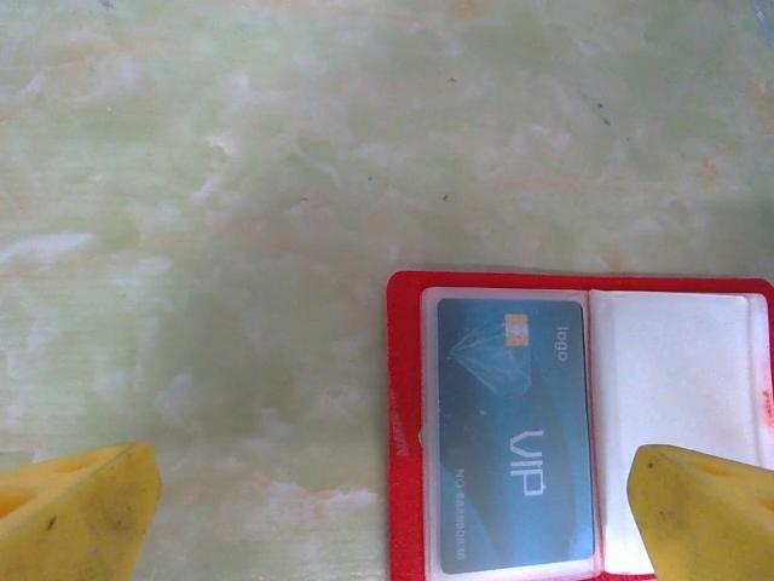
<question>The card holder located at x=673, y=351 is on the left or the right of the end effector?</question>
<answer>Right</answer>
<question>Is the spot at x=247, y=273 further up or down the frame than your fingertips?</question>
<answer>Up</answer>
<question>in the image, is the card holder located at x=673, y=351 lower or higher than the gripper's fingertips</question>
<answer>Higher</answer>
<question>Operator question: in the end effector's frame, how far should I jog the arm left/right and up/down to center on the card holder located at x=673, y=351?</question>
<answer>10.3 cm to the right, 3.2 cm down</answer>
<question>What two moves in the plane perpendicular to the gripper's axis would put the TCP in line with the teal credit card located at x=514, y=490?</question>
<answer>3.9 cm to the right, 5.9 cm down</answer>
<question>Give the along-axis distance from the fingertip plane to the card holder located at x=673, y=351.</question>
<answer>Approximately 7.4 cm</answer>
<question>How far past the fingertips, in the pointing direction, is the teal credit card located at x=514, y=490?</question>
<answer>Approximately 3.4 cm</answer>
